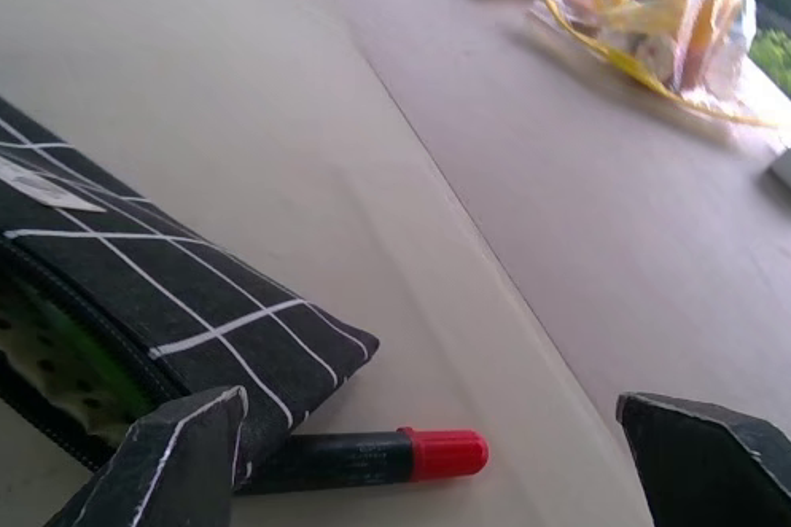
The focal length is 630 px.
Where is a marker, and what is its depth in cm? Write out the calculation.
Position in the image: (363, 459)
Opposite edges: (361, 433), (365, 485)
Apparent size = √((365 − 361)² + (485 − 433)²) = 52 px
Actual size ≈ 1.6 cm
Distance = focal length × actual size ÷ apparent size = 630 × 1.6 ÷ 52 = 19.4 cm
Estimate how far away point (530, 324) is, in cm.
27.8
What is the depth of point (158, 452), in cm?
7.1
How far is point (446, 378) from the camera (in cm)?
24.4
